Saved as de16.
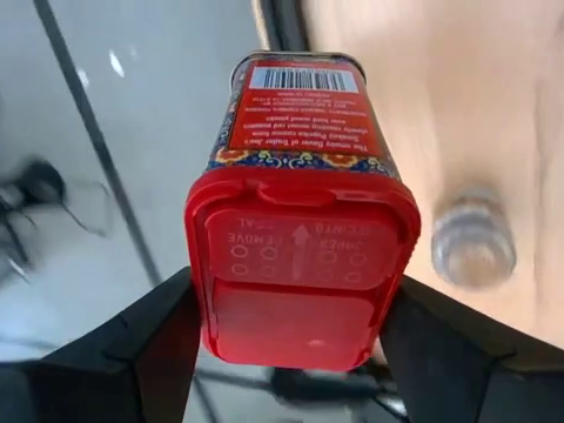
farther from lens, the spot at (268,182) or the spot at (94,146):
The spot at (94,146)
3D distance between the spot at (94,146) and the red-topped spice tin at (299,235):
1.438 meters
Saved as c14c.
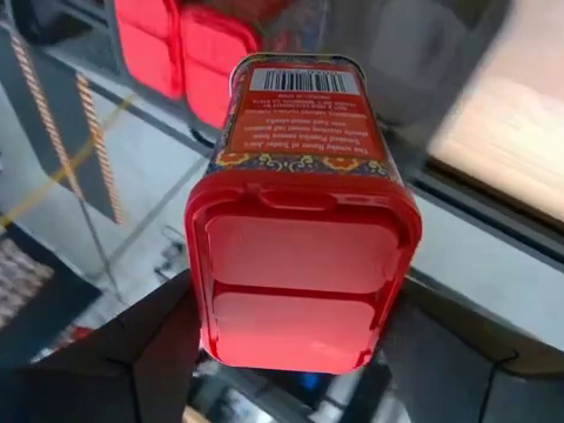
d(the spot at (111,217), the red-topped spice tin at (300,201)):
3.090 meters
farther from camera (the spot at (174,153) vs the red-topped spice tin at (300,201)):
The spot at (174,153)
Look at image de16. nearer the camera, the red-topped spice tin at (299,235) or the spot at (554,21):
The red-topped spice tin at (299,235)
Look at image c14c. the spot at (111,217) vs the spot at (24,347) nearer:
The spot at (111,217)
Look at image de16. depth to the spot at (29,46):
1.219 meters
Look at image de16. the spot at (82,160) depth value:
1.364 meters
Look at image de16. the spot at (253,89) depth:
0.100 meters
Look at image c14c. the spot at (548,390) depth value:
0.050 meters
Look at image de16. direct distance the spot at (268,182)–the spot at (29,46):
1.528 meters
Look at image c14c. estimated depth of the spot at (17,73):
2.018 meters
